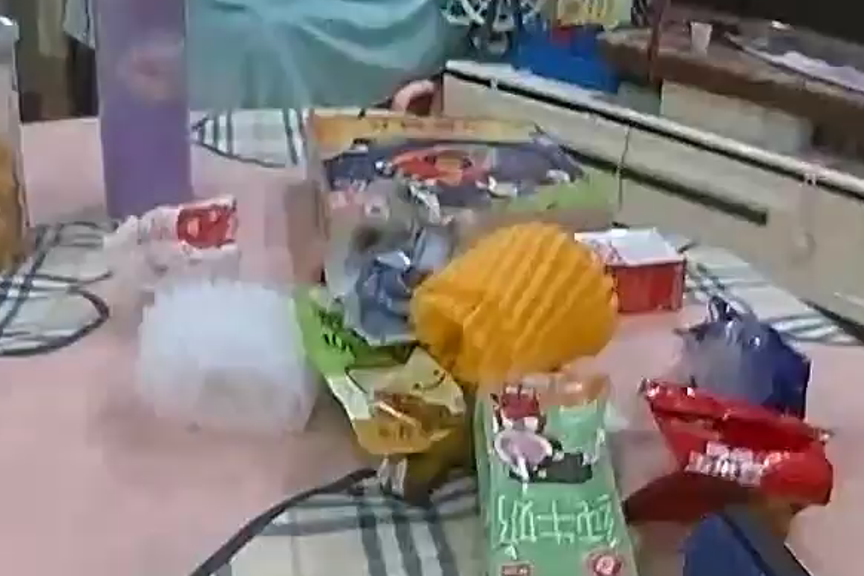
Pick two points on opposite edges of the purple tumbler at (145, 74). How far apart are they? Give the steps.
Real size ≈ 5.8 cm
Endpoints: (97, 78), (186, 71)
Size in pixels = sqrt((186 - 97)^2 + (78 - 71)^2) = 89 px
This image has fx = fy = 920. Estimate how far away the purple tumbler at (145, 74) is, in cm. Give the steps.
Distance from the camera = focal length * real size / size in pixels = 920 * 5.8 / 89 = 60.0 cm
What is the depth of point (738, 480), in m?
0.28
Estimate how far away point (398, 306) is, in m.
0.38
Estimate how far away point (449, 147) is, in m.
0.61
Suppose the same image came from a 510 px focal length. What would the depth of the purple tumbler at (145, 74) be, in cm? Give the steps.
Distance from the camera = focal length * real size / size in pixels = 510 * 5.8 / 89 = 33.2 cm
